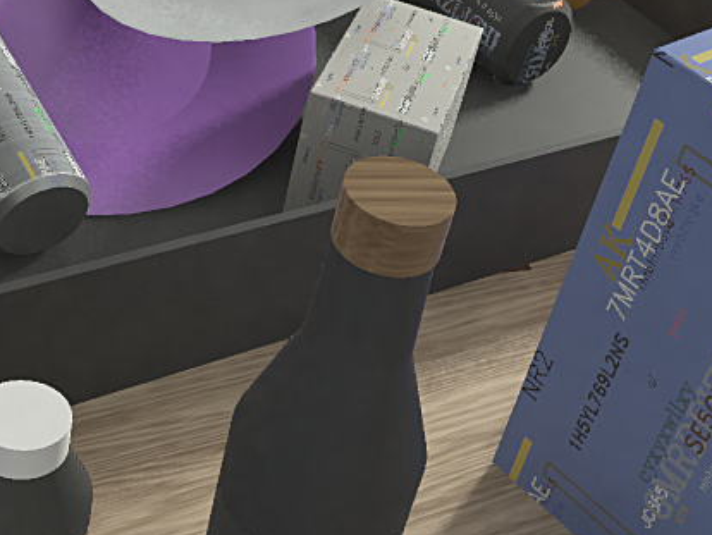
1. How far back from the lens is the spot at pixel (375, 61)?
72.7 cm
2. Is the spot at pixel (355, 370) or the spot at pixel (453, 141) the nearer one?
the spot at pixel (355, 370)
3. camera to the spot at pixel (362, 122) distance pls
69.5 cm
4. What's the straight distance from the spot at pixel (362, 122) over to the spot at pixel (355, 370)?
31.8 cm
